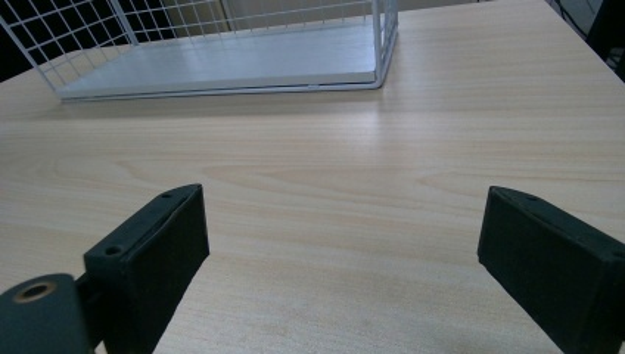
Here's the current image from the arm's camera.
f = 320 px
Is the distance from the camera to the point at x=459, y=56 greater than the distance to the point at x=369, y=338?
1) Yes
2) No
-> 1)
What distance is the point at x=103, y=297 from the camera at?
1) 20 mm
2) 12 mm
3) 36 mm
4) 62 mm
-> 4)
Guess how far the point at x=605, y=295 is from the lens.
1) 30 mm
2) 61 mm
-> 2)
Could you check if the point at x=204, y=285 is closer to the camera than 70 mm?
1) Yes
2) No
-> 2)
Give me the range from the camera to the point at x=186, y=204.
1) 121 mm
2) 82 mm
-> 2)
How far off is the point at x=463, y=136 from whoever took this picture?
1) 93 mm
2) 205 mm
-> 2)
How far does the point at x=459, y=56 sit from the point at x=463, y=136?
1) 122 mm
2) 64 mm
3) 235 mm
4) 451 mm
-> 1)
